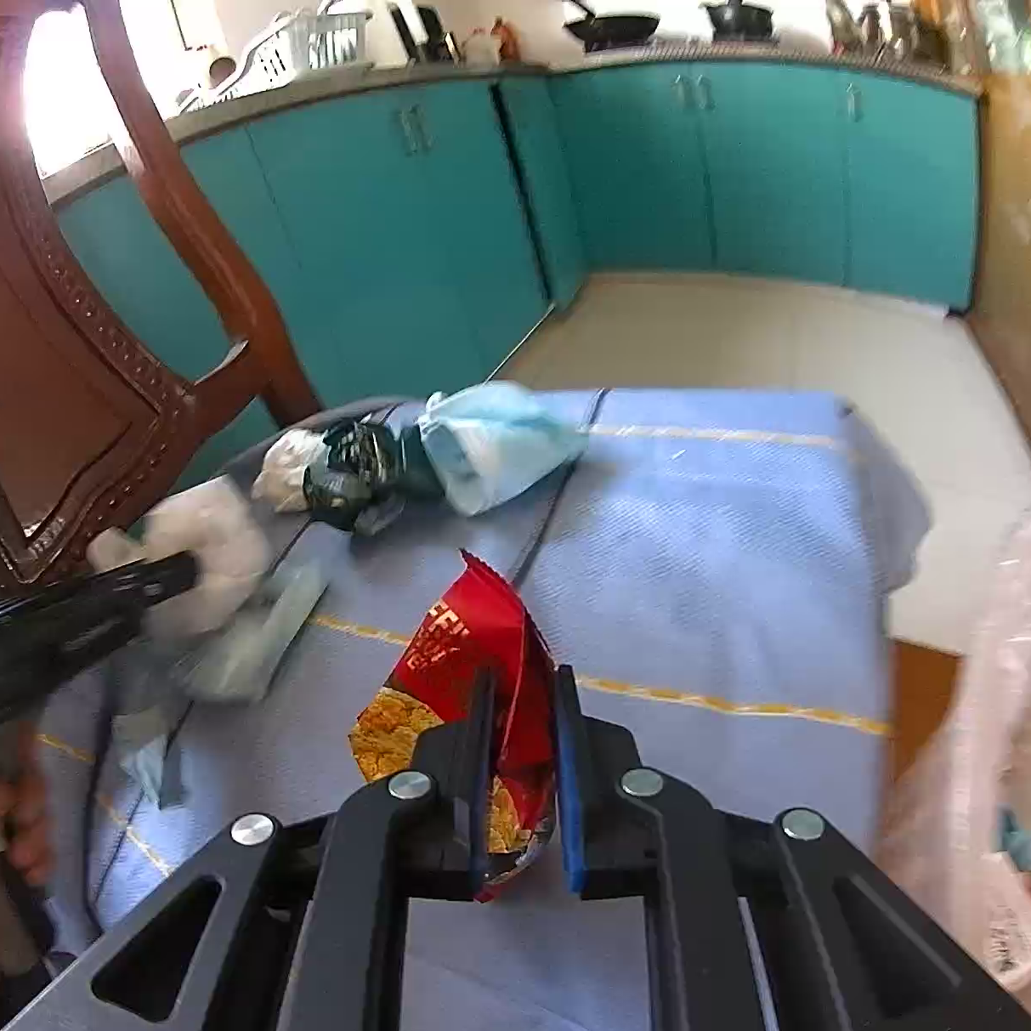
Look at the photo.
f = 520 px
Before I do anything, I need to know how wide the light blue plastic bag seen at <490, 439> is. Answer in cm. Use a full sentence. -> The true width of the light blue plastic bag seen at <490, 439> is 6.4 centimetres.
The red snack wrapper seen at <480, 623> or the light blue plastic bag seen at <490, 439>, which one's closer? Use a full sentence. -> Of the light blue plastic bag seen at <490, 439> and the red snack wrapper seen at <480, 623>, the camera is closer to the red snack wrapper.
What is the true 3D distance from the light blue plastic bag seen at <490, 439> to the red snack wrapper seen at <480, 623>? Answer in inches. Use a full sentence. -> The distance from the light blue plastic bag seen at <490, 439> to the red snack wrapper seen at <480, 623> is 5.7 inches.
